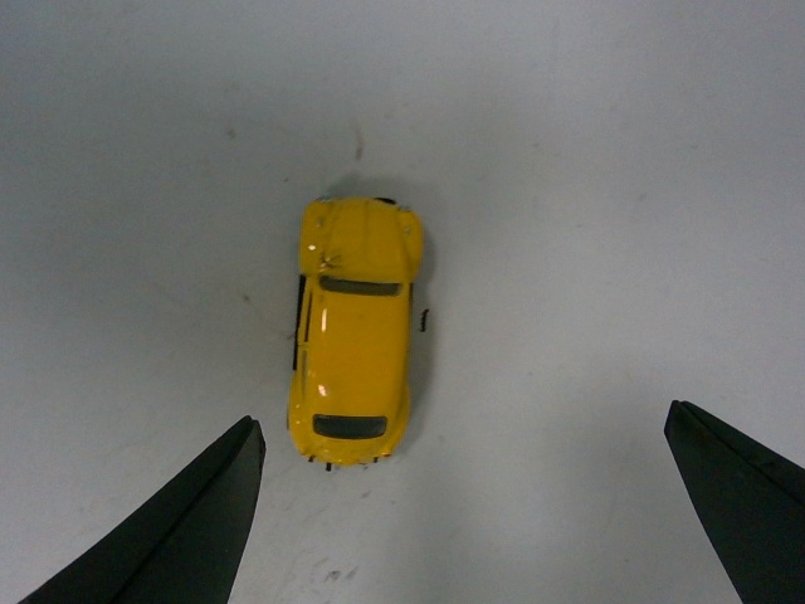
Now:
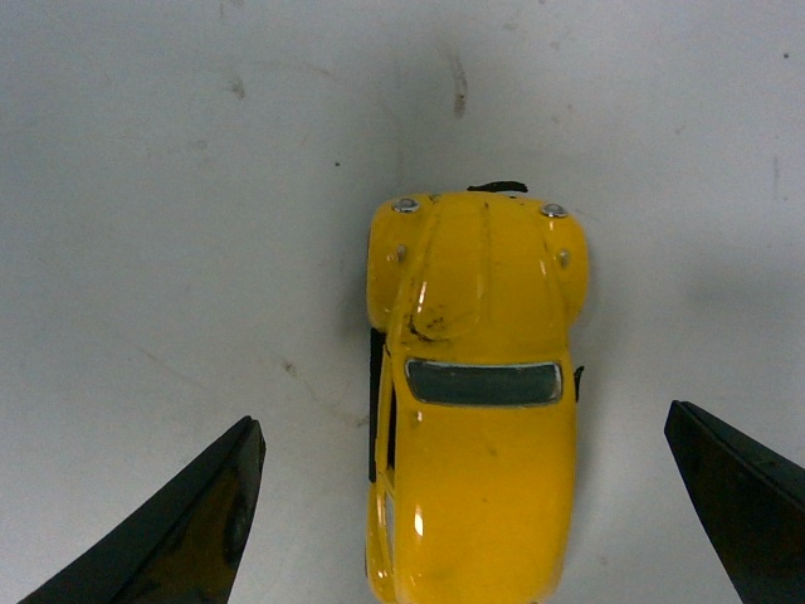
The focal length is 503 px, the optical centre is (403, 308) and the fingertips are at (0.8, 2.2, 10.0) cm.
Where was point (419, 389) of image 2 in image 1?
[323, 288]
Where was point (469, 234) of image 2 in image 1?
[357, 214]
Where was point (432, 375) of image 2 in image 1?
[332, 282]
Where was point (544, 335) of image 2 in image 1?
[393, 265]
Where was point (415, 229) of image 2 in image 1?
[328, 211]
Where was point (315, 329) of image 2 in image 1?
[265, 275]
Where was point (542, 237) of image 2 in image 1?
[396, 219]
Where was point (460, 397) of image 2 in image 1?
[347, 290]
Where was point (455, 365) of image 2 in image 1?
[345, 279]
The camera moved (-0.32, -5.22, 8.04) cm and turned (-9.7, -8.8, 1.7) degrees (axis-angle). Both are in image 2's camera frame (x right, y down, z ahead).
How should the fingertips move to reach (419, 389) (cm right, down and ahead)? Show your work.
Match in image 1: (323, 288)
Lens distortion: small
Corrected for the turn = (323, 288) rotated by (9.7, 8.8, -1.7) degrees = (398, 203)
Disparity in y = 203 − 389 = -186 px
Pixels from centre = 203 − 308 = -105 px
Depth = (focal length × move down − pixels from centre × move ahead) ÷ disparity = (503 × (-5.22) − (-105) × 8.04) ÷ (-186) = (-2625.66 − (-844.2)) ÷ (-186) = -1781.46 ÷ (-186) = 9.6 cm
Right of the camera = (x − centre x) × depth ÷ focal length = (419 − 403) × 9.6 ÷ 503 = 0.3 cm
Down from the camera = (y − centre y) × depth ÷ focal length = (389 − 308) × 9.6 ÷ 503 = 1.5 cm
From the fingertips = (right, down, depth) − fingertips = (0.3, 1.5, 9.6) − (0.8, 2.2, 10.0) = (-0.5, -0.7, -0.4) cm
If I closed now, would that point be between the fingertips? yes
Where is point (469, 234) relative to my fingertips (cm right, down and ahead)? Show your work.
Match in image 1: (357, 214)
Lens distortion: small
Corrected for the turn = (357, 214) rotated by (9.7, 8.8, -1.7) degrees = (430, 123)
Disparity in y = 123 − 234 = -111 px
Pixels from centre = 123 − 308 = -185 px
Depth = (focal length × move down − pixels from centre × move ahead) ÷ disparity = (503 × (-5.22) − (-185) × 8.04) ÷ (-111) = (-2625.66 − (-1487.4)) ÷ (-111) = -1138.26 ÷ (-111) = 10.3 cm
Right of the camera = (x − centre x) × depth ÷ focal length = (469 − 403) × 10.3 ÷ 503 = 1.4 cm
Down from the camera = (y − centre y) × depth ÷ focal length = (234 − 308) × 10.3 ÷ 503 = -1.5 cm
From the fingertips = (right, down, depth) − fingertips = (1.4, -1.5, 10.3) − (0.8, 2.2, 10.0) = (0.6, -3.7, 0.3) cm
If I closed now, would that point be between the fingertips? no
